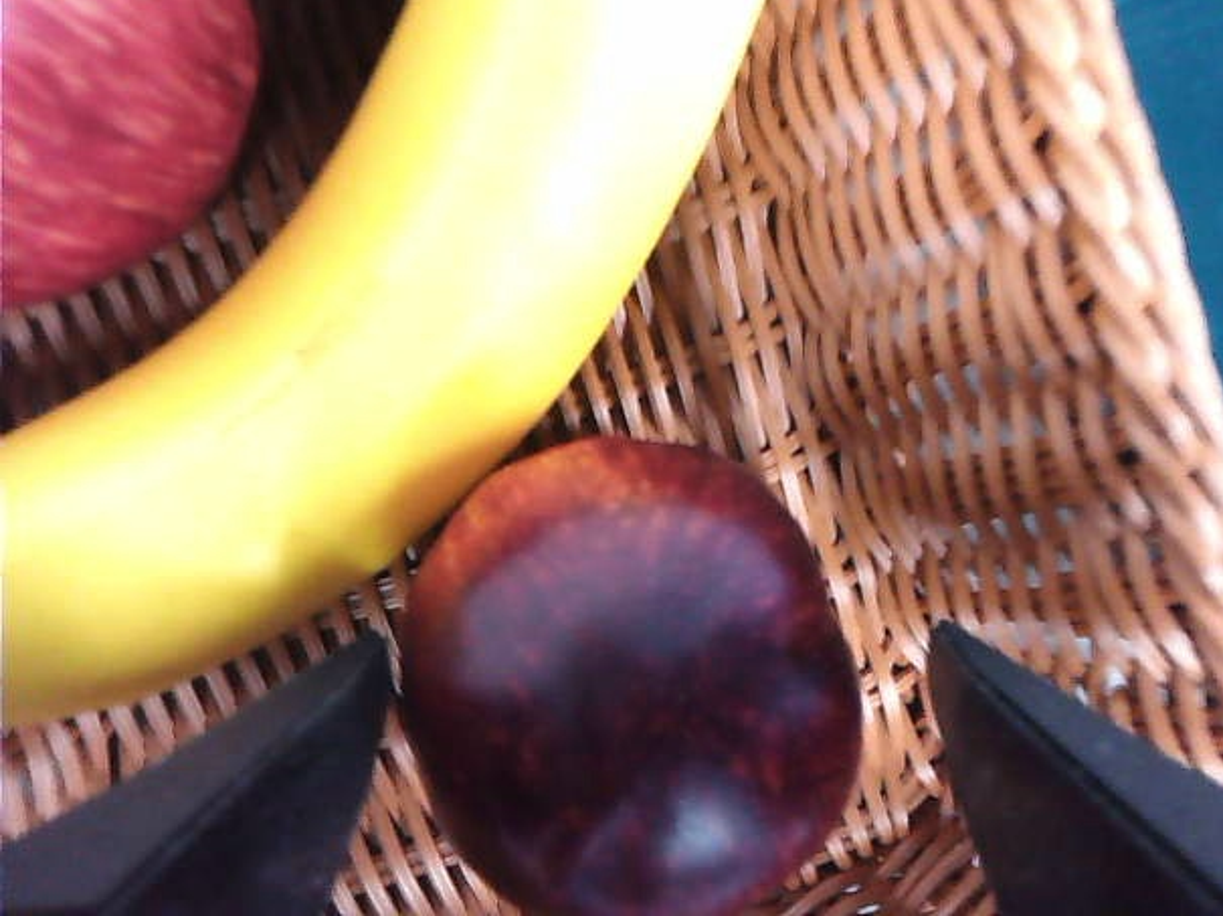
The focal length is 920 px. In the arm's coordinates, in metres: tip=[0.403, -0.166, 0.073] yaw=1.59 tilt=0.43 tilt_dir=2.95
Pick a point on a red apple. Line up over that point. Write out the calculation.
Red apple: at (631, 684)
Where the gripper would land: (669, 652)
Error right in the image ≈ -0.007 m
Error up in the image ≈ 0.000 m
Image right, in the arm's axes = (cos(yaw), sin(yaw)) = (cos(1.59), sin(1.59)) = (-0.019, 1.000)
Image up, in the arm's axes = (-sin(yaw), cos(yaw)) = (-1.000, -0.019)
Move = error right * image right + error up * image up = -0.007 * (-0.019, 1.000) + 0.000 * (-1.000, -0.019) = (0.000, -0.007) m
Target = tip + move = (0.403, -0.166) + (0.000, -0.007) = (0.403, -0.173) m
Length of the move = sqrt(0.000^2 + (-0.007)^2) = 0.007 m
Lined up to begin with (within 0.02 m)? 0.007 < 0.02, so yes
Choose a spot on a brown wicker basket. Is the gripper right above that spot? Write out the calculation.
Brown wicker basket: at (914, 300)
Where the gripper would land: (669, 652)
Error right in the image ≈ 0.038 m
Error up in the image ≈ 0.049 m
Image right, in the arm's axes = (cos(yaw), sin(yaw)) = (cos(1.59), sin(1.59)) = (-0.019, 1.000)
Image up, in the arm's axes = (-sin(yaw), cos(yaw)) = (-1.000, -0.019)
Move = error right * image right + error up * image up = 0.038 * (-0.019, 1.000) + 0.049 * (-1.000, -0.019) = (-0.050, 0.037) m
Target = tip + move = (0.403, -0.166) + (-0.050, 0.037) = (0.353, -0.129) m
Length of the move = sqrt((-0.050)^2 + 0.037^2) = 0.062 m
Lined up (within 0.02 m)? 0.062 >= 0.02, so no
